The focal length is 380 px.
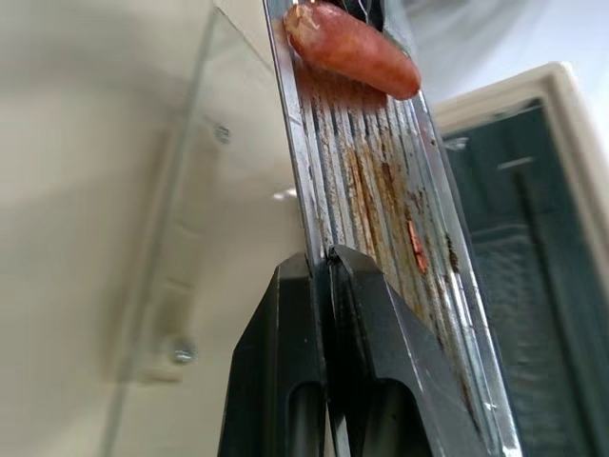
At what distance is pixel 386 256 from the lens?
133mm

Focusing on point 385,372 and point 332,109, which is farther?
point 332,109

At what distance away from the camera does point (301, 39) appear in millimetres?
114

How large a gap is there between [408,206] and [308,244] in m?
0.072

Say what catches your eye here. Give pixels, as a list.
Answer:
- door [162,238]

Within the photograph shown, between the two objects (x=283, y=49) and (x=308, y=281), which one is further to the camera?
(x=283, y=49)

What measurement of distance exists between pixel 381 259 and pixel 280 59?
2.86 inches

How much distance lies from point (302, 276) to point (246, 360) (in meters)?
0.020

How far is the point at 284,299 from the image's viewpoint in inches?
2.74

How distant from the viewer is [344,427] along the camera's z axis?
70mm

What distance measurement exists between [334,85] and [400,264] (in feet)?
0.226

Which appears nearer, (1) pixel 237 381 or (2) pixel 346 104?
(1) pixel 237 381

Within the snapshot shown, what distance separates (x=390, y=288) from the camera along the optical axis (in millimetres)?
73

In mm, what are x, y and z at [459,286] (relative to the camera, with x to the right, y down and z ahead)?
(64, 23, 150)

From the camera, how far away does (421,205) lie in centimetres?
15.5

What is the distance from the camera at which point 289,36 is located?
0.115m

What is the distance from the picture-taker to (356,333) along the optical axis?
0.066 metres

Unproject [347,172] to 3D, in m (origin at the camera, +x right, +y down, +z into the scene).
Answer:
(0.017, -0.019, 0.129)
